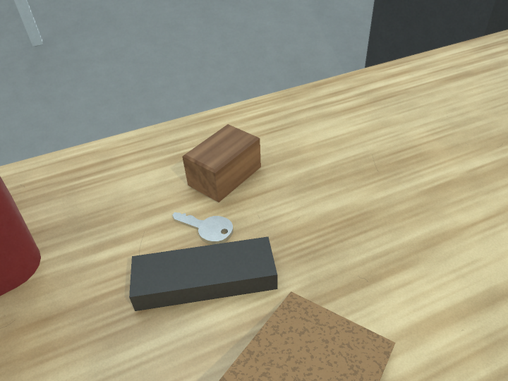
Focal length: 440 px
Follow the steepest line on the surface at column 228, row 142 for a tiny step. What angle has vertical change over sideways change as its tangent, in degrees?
Roughly 0°.
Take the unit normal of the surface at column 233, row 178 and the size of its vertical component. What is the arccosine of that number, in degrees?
Roughly 90°.
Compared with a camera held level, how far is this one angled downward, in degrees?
Roughly 43°.
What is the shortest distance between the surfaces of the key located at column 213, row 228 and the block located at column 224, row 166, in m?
Roughly 0.012 m.
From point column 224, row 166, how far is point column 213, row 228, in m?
Roughly 0.037 m.
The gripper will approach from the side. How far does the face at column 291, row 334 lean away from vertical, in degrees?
Roughly 76°.
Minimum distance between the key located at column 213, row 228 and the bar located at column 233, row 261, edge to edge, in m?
Roughly 0.010 m.
